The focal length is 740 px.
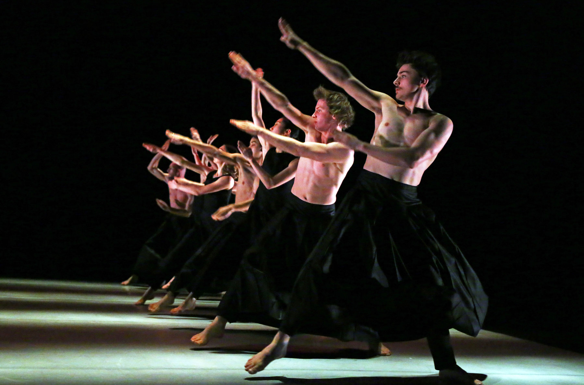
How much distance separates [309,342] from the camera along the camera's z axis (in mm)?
3877

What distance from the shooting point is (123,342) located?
3373mm

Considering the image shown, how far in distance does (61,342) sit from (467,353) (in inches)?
74.7

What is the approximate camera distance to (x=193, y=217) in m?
6.41

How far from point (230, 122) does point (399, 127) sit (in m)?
0.68

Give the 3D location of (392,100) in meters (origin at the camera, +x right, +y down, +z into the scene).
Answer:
(0.39, -0.36, 2.85)

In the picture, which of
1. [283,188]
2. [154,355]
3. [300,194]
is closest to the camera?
[154,355]

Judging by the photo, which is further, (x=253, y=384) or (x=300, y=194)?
(x=300, y=194)

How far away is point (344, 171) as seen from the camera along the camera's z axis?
3479 millimetres

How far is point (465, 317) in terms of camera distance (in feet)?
8.55

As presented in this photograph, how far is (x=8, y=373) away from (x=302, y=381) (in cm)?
97

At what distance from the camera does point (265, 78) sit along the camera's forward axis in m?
7.05

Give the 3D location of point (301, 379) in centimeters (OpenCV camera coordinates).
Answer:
(4, 66, 262)

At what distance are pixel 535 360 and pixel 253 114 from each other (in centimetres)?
202

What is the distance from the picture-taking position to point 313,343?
383 centimetres

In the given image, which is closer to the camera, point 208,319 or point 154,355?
point 154,355

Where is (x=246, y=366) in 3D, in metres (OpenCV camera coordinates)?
(-0.16, 0.60, 2.57)

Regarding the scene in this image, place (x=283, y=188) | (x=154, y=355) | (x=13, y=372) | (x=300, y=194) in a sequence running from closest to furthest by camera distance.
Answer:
(x=13, y=372) < (x=154, y=355) < (x=300, y=194) < (x=283, y=188)

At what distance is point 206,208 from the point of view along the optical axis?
622 cm

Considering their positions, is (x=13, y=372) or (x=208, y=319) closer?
(x=13, y=372)

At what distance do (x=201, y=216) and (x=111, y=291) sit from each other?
147cm

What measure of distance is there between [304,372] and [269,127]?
4.80 meters

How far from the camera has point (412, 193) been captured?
9.05ft
